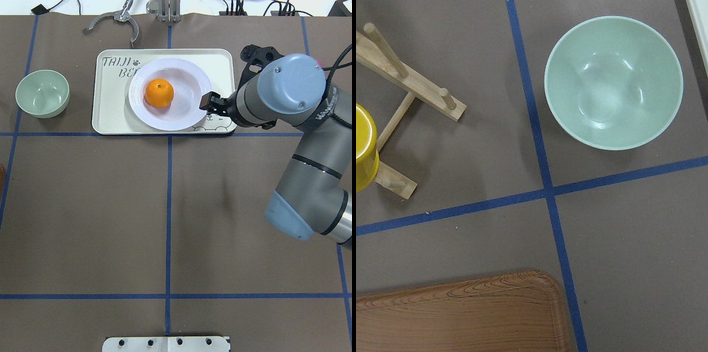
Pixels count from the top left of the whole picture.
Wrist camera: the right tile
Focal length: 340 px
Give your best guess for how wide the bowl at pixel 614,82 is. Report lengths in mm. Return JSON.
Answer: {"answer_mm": 133}
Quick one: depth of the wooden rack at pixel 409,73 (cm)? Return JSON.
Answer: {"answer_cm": 35.6}
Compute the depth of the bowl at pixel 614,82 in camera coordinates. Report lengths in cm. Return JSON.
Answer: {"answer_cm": 37.2}
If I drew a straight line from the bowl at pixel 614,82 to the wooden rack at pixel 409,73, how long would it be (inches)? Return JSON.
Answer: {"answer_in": 8.6}
